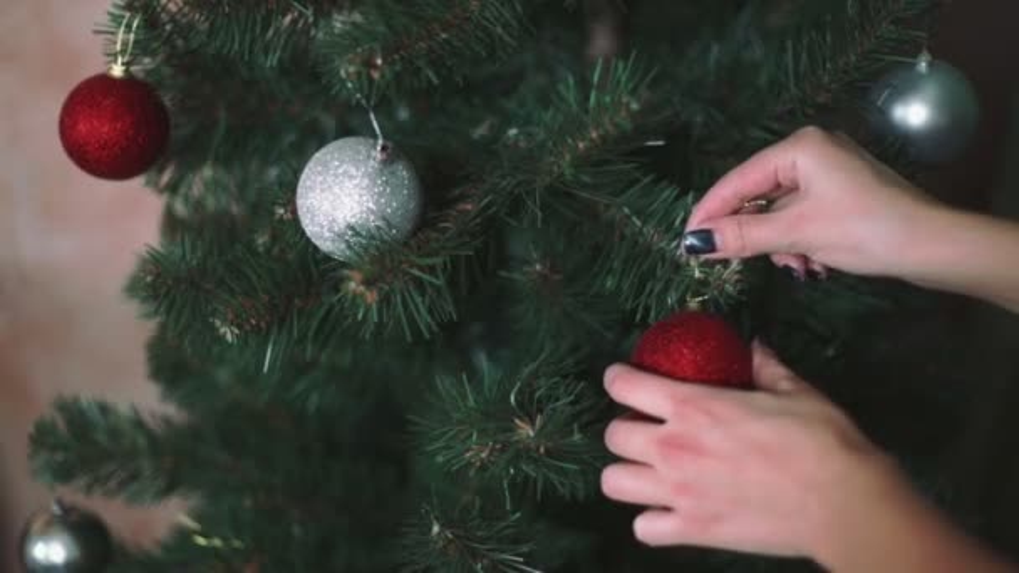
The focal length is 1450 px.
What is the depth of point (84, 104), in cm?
79.6
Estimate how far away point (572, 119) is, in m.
0.765
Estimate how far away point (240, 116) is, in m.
0.896
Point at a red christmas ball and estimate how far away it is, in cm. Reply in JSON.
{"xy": [696, 351], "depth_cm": 69.4}
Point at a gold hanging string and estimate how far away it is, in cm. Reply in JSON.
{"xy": [119, 47], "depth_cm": 81.2}
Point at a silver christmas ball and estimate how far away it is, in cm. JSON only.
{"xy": [357, 195], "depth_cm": 74.4}
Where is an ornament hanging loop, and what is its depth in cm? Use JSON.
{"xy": [379, 138], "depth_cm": 76.0}
